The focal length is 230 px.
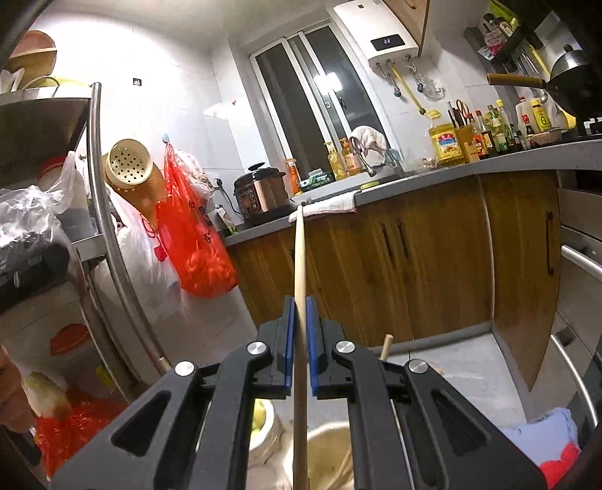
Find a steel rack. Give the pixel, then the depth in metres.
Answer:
(102, 226), 0.329 metres

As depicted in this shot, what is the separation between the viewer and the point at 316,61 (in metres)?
1.361

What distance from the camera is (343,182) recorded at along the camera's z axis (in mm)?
1402

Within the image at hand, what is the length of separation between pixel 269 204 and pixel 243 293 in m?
0.480

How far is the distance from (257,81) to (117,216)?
64.96 inches

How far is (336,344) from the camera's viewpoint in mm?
82

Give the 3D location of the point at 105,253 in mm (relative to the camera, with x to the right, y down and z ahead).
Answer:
(-369, 12, 329)

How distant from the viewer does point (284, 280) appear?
42.33 inches

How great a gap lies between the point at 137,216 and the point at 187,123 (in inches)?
29.74

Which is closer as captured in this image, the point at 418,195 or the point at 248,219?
the point at 418,195

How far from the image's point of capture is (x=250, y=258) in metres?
1.110

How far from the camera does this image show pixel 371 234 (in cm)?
87.7

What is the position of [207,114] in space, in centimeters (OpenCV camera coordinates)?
(-58.6, -85.4, 123.7)

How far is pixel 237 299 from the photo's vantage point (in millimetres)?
1161

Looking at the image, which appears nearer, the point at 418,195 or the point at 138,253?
the point at 138,253

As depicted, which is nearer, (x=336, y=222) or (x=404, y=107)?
(x=336, y=222)

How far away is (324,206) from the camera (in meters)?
0.885

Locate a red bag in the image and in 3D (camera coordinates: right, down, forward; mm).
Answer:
(195,241), at (-403, -23, 851)

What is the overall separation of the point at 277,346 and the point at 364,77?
1.788 meters
